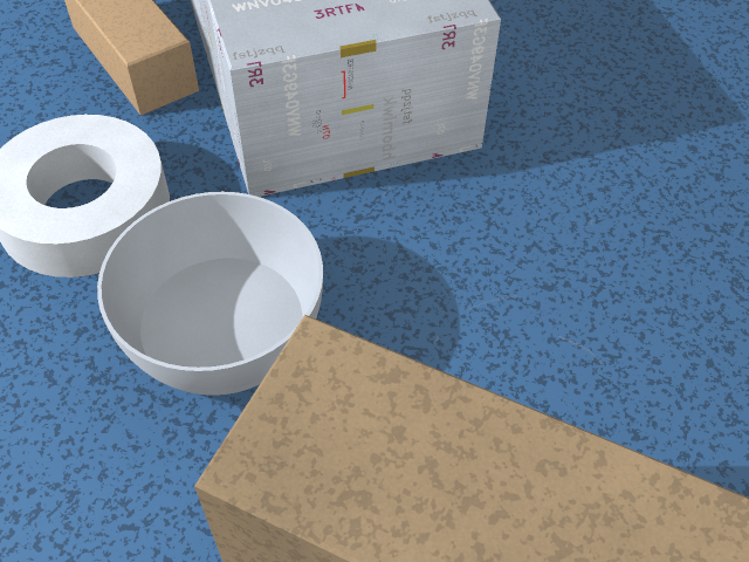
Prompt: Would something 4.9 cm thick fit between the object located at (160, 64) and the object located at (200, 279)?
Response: Yes

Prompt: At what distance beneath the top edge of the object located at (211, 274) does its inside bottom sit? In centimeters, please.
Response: 2.7

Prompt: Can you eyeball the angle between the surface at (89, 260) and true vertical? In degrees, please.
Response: 0

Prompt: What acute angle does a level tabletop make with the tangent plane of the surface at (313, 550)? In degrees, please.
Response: 90

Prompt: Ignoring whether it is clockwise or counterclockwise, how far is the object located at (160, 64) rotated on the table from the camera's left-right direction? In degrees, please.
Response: 55

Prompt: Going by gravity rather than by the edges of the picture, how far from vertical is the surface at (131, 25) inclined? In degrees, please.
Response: 90

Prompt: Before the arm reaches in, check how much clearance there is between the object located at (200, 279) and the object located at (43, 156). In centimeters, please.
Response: 1.2

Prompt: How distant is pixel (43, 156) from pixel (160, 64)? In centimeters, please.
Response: 6.1

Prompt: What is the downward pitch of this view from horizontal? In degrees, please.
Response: 53

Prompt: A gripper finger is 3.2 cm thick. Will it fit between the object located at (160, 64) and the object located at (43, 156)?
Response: No

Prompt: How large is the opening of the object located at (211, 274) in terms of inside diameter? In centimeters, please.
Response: 6.9

